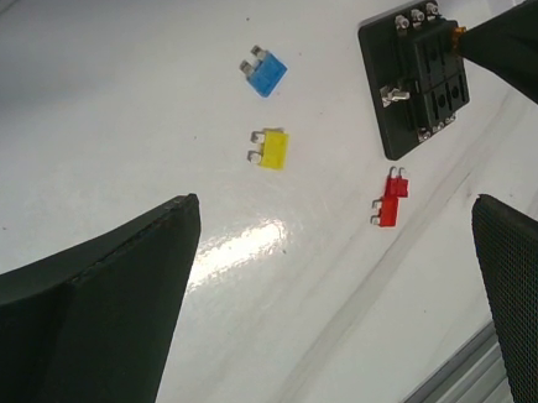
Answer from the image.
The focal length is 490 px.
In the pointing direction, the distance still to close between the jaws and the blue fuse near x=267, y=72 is 3.8 in.
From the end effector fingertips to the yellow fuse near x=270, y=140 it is 3.9 in.
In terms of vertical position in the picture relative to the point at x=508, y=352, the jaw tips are further up.
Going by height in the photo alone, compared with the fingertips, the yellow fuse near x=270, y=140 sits higher.
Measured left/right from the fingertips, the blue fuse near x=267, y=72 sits 1.0 in left.
